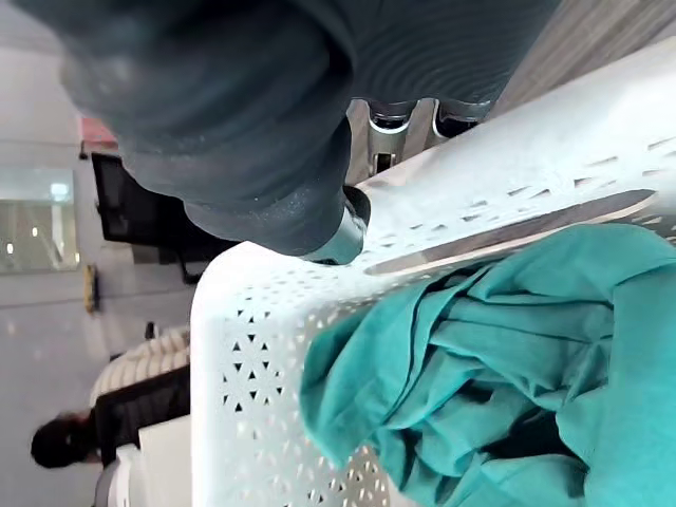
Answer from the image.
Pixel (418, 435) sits 20 cm from the camera.
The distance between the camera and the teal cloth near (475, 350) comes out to 16 cm.
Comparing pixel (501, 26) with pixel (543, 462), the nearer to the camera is pixel (501, 26).
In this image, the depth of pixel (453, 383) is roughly 17 cm.
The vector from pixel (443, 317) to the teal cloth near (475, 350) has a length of 2 cm.
